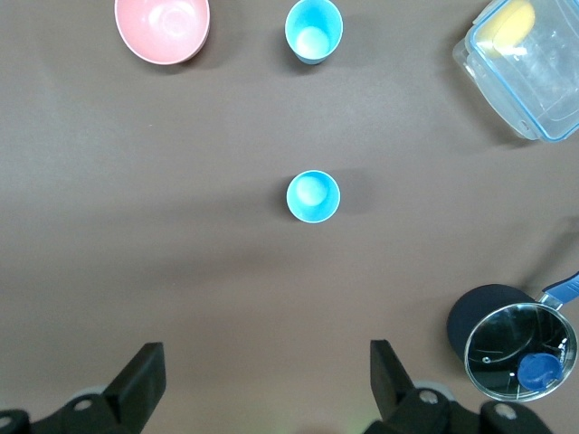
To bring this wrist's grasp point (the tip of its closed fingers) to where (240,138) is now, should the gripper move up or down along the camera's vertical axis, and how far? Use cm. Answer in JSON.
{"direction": "up", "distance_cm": 19.0}

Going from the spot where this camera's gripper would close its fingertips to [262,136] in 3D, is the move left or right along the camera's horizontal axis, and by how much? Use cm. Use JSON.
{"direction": "left", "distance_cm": 3.6}

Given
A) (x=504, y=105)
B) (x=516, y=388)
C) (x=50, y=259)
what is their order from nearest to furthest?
(x=504, y=105)
(x=516, y=388)
(x=50, y=259)

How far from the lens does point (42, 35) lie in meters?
0.551

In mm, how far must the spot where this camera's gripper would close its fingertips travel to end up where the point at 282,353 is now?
520

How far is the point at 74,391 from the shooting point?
0.683m

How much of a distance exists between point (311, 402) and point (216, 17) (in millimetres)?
695

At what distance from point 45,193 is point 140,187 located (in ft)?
0.562

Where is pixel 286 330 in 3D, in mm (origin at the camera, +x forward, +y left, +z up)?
(638, 10, -205)

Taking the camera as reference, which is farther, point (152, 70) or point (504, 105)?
point (152, 70)

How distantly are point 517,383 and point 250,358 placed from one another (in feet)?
1.470

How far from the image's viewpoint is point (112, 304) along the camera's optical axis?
2.106ft

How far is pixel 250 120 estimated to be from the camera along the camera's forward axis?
1.858 ft

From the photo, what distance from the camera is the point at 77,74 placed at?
562mm

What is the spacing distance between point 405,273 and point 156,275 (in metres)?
0.441

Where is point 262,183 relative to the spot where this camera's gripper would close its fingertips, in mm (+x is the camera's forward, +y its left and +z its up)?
(423, 38, 117)

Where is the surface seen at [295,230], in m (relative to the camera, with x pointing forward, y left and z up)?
(0.600, -0.006, -0.020)

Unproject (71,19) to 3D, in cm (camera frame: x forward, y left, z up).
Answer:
(54.5, 34.5, 31.3)

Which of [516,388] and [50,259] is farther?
[50,259]

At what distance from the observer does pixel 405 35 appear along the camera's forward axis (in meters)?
0.531

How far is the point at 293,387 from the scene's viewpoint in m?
0.662

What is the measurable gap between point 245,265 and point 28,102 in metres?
0.450

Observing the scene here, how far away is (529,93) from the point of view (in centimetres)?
48.9

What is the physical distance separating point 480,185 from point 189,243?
0.501 m

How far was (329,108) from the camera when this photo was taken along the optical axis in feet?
1.829

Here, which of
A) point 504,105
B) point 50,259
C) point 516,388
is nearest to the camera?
point 504,105

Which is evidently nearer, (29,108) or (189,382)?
(29,108)
